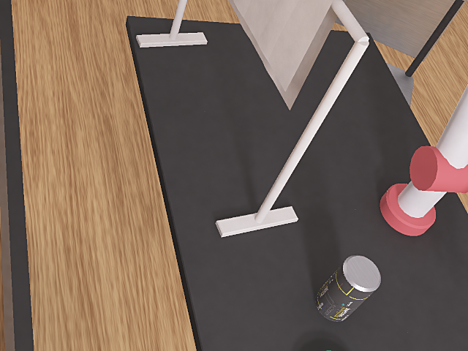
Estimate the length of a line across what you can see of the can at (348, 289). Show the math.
Physical span ≈ 6.2 cm
Edges: (333, 274), (361, 302)
Span in the image = √((361 − 333)² + (302 − 274)²) = 40 px
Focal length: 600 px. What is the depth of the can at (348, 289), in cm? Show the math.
Distance from the camera = focal length × physical span / span in the image = 600 × 6.2 / 40 = 93.0 cm
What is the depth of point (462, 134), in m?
1.039
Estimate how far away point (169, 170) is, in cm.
112.1
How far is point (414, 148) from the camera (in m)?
1.365
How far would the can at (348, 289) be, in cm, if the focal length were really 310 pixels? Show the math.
Distance from the camera = focal length × physical span / span in the image = 310 × 6.2 / 40 = 48.0 cm
